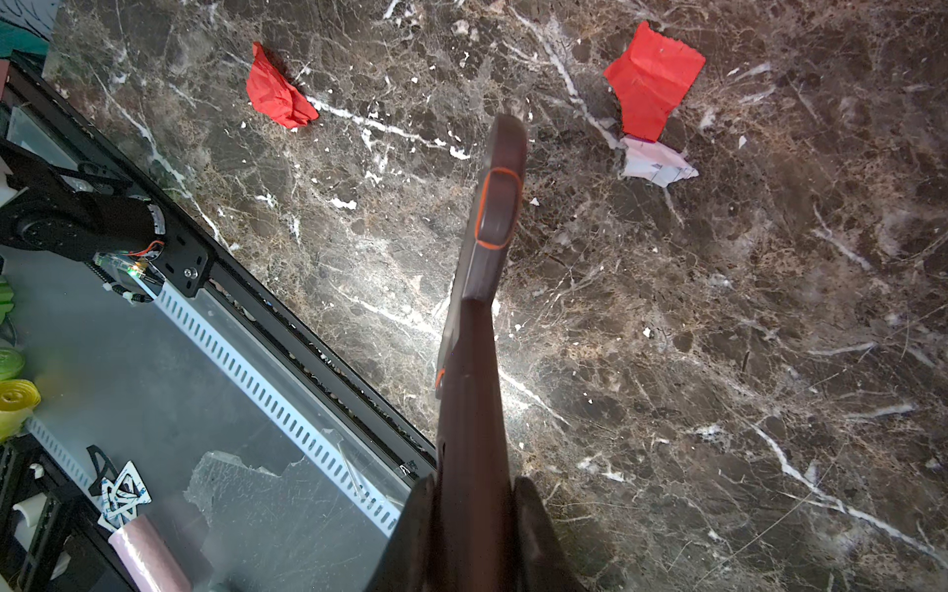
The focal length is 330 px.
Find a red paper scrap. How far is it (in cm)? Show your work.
Pixel: (653, 72)
Edges: (613, 62), (679, 103)
Apparent size = sqrt((679 - 613)^2 + (103 - 62)^2) = 78 px
Physical size ≈ 6.1 cm
Distance = focal length * physical size / apparent size = 330 * 6.1 / 78 = 25.8 cm
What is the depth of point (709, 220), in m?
0.274
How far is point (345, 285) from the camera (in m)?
0.371
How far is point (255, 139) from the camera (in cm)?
37.7
